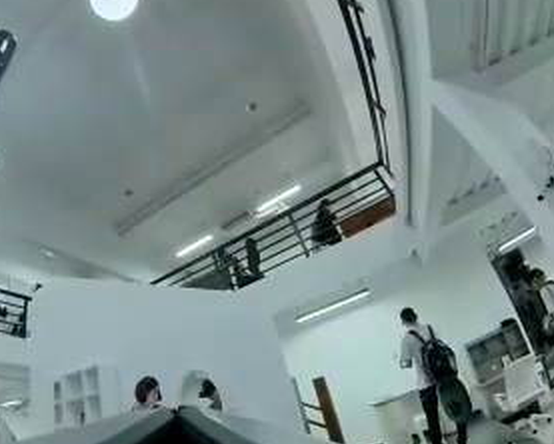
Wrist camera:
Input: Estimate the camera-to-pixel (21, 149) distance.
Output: About 13.6 ft.
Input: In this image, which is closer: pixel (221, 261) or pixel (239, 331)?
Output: Pixel (239, 331).
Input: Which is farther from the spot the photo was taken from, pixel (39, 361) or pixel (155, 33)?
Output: Pixel (155, 33).
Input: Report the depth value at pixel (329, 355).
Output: About 15.4 ft.
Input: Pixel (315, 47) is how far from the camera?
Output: About 13.7 ft.
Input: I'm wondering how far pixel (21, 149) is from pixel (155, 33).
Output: About 10.2 ft.
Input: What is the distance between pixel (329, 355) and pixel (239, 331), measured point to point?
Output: About 8.9 ft.
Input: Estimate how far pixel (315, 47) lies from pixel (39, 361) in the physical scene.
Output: About 20.0 ft.
